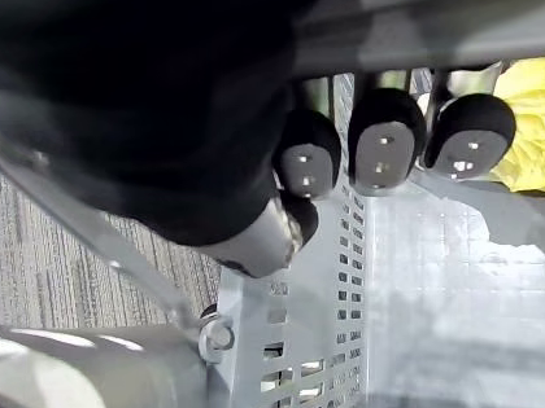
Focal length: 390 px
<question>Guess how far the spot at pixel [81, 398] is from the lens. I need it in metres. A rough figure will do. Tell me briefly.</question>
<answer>The range from the camera to the spot at pixel [81, 398] is 0.08 metres.</answer>
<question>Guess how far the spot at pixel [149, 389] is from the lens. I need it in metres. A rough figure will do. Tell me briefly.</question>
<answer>The range from the camera to the spot at pixel [149, 389] is 0.09 metres.</answer>
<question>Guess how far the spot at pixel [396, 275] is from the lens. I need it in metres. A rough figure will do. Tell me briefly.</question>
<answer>The range from the camera to the spot at pixel [396, 275] is 0.32 metres.</answer>
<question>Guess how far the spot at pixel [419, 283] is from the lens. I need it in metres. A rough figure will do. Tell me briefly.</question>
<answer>The range from the camera to the spot at pixel [419, 283] is 0.31 metres.</answer>
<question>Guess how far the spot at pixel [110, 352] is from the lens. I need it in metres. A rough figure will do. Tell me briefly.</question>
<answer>The range from the camera to the spot at pixel [110, 352] is 0.09 metres.</answer>
